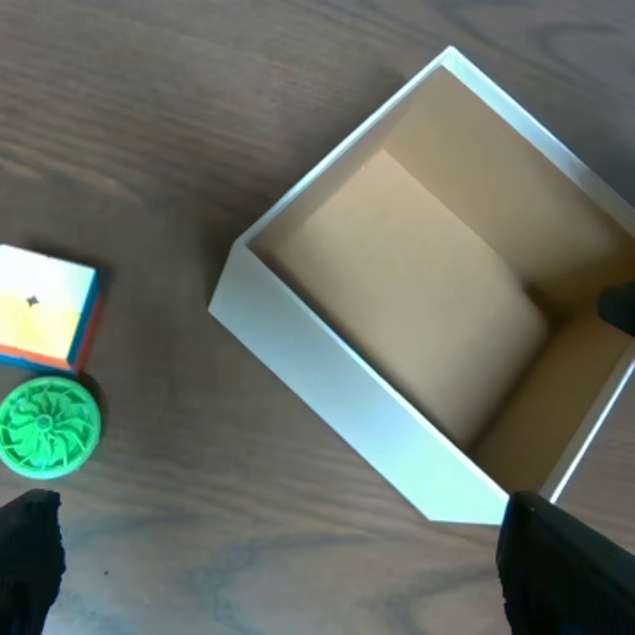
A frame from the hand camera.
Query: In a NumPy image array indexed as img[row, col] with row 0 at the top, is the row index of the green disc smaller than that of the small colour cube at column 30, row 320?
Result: No
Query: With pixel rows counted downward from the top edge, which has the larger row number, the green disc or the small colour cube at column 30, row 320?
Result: The green disc
